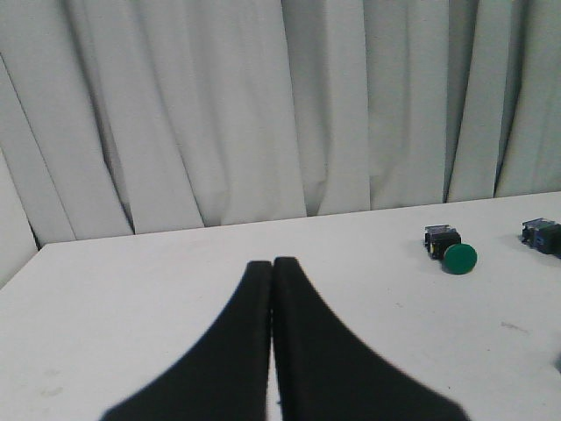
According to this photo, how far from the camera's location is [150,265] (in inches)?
23.73

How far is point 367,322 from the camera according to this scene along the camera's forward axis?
44.8 centimetres

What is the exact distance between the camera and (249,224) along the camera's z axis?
69.1cm

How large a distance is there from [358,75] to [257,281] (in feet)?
1.748

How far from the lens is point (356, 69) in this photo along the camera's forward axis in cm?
59.1

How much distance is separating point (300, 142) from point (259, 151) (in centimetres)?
6.4

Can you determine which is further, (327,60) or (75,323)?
(327,60)

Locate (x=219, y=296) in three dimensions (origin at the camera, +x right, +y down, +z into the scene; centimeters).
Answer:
(-7.4, 12.6, 51.5)

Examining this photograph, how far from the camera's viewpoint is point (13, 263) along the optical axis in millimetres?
634

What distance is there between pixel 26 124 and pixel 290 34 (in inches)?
15.41

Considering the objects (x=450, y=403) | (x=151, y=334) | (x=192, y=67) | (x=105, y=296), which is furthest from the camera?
(x=192, y=67)

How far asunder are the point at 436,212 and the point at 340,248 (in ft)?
0.606

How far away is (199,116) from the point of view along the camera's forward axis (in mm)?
621

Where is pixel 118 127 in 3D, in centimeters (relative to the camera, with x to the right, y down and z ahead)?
(-22.9, -9.0, 61.0)

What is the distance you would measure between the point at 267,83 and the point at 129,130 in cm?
20.8

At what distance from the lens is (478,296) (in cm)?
47.1

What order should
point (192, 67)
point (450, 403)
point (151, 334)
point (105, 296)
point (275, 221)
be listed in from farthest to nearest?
1. point (275, 221)
2. point (192, 67)
3. point (105, 296)
4. point (151, 334)
5. point (450, 403)

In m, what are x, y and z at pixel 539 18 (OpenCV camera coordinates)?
(0.348, -0.232, 0.583)

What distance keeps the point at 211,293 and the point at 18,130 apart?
1.209 feet

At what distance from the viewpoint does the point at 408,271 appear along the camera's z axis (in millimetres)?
527

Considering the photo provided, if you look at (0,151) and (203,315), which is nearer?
(203,315)

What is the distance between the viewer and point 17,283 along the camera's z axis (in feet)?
1.957
